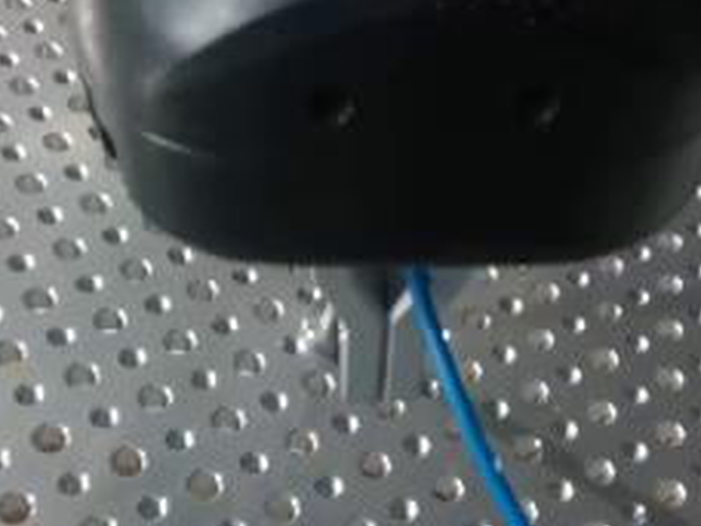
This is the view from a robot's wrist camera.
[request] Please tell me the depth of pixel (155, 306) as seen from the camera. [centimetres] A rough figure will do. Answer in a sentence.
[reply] In this image, the depth of pixel (155, 306) is roughly 26 cm.
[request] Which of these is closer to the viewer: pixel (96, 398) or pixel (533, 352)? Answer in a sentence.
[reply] In the comparison between pixel (96, 398) and pixel (533, 352), the closer to the camera is pixel (96, 398).
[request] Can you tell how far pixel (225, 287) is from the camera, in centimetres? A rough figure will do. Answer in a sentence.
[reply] The distance from the camera to pixel (225, 287) is 27 cm.
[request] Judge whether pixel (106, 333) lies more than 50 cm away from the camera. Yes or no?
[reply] no
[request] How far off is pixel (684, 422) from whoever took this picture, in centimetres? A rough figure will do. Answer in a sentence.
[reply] From where the picture was taken, pixel (684, 422) is about 27 cm away.
